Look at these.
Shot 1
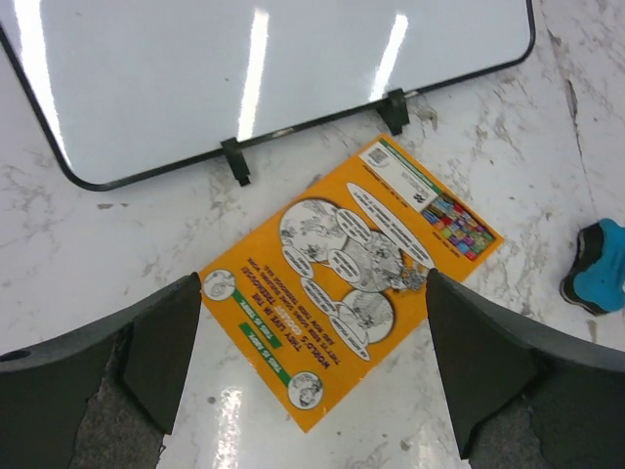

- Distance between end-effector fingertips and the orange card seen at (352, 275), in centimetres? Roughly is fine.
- 13 cm
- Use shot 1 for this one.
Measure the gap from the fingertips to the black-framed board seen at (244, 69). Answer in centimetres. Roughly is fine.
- 22 cm
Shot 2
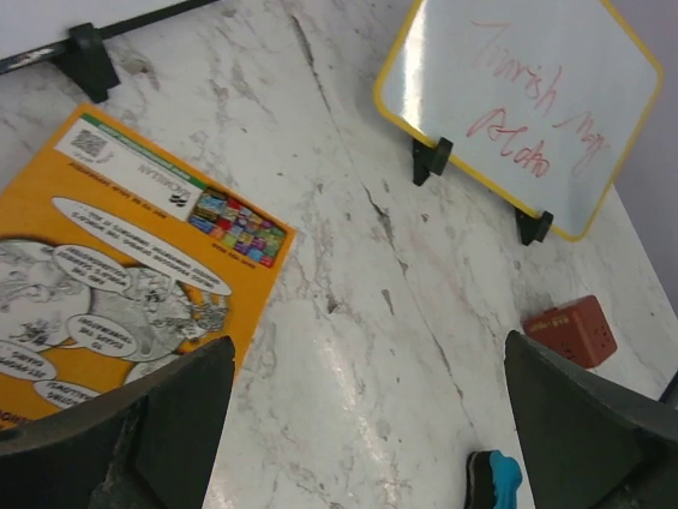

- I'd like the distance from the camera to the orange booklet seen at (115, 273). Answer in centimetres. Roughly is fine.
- 22 cm
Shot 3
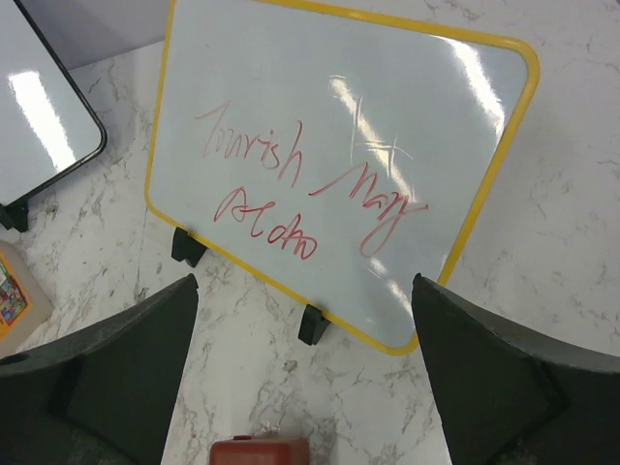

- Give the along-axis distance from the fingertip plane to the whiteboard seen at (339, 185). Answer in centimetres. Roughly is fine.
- 12 cm
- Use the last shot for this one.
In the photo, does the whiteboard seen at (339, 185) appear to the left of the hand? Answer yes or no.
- no
